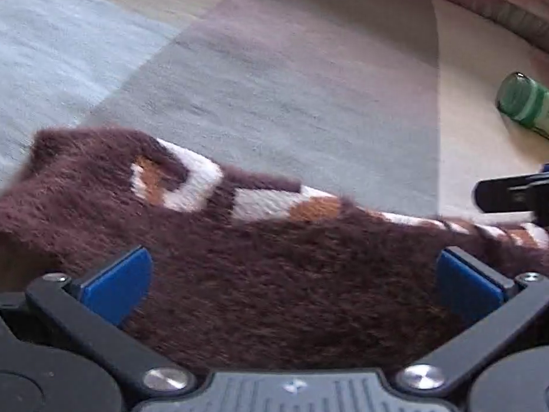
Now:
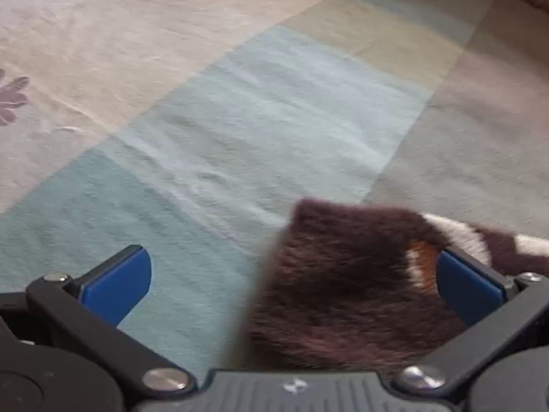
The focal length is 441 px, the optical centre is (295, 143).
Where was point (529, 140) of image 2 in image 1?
[279, 72]
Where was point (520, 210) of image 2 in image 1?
[246, 137]
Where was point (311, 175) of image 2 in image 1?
[28, 110]
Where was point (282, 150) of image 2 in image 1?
[8, 89]
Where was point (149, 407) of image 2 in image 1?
on the gripper
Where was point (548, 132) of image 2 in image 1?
[305, 65]
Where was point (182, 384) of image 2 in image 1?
on the gripper
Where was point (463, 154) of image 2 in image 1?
[194, 85]
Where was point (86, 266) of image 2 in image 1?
out of view
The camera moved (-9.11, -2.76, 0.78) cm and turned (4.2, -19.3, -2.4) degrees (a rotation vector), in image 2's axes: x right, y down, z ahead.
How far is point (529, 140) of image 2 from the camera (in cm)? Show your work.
Match in image 1: (279, 72)
Lens distortion: too large to triangulate
Estimated depth: about 33.6 cm
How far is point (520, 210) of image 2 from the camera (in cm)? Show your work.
Match in image 1: (246, 137)
Lens distortion: too large to triangulate
Estimated depth: about 27.4 cm
